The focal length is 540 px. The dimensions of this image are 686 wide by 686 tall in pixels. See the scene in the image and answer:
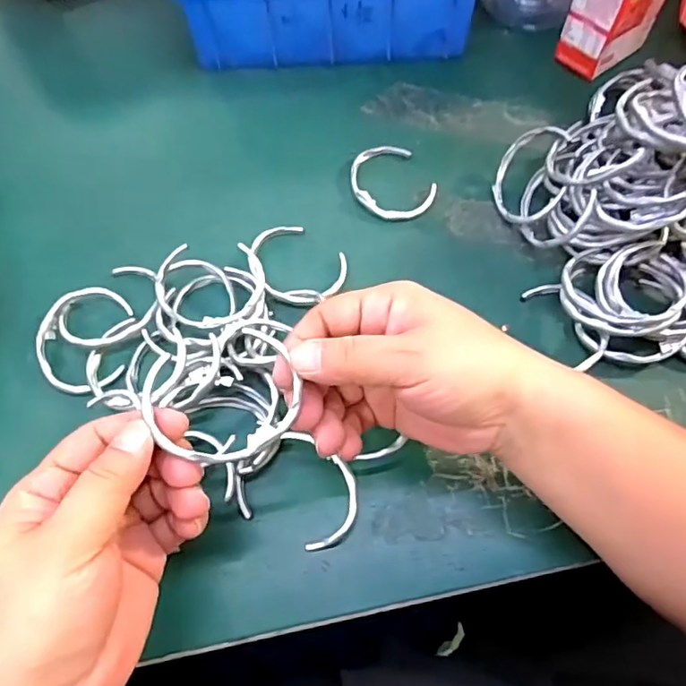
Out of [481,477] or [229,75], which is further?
[229,75]

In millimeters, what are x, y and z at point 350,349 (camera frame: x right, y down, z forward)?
(3, 3, 228)

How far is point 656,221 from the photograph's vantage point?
0.31m

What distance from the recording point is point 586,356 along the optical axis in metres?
0.33

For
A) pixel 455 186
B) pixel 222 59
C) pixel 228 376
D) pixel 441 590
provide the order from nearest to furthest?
pixel 441 590 < pixel 228 376 < pixel 455 186 < pixel 222 59

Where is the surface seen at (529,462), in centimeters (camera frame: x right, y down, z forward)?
(8.5, 5.5, 24.6)

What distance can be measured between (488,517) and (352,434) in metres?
0.10

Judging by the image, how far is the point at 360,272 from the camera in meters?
0.35

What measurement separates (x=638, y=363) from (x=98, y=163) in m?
0.40

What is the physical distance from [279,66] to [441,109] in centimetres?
14.1

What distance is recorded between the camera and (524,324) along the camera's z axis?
0.34 m

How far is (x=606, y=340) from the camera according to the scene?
1.045 ft

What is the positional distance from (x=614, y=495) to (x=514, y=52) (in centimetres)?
38.2

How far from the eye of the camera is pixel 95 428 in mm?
230

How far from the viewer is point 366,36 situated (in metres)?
0.43

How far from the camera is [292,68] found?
450 millimetres

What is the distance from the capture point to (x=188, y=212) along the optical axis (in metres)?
0.40

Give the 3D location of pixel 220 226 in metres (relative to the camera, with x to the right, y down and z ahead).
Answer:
(-0.088, -0.084, 0.388)

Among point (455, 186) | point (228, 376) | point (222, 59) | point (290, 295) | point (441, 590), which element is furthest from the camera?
point (222, 59)

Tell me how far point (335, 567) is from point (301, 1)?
1.296 ft

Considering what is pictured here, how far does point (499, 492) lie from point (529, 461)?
0.06 meters

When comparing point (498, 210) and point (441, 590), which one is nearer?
point (441, 590)

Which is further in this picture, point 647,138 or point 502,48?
point 502,48
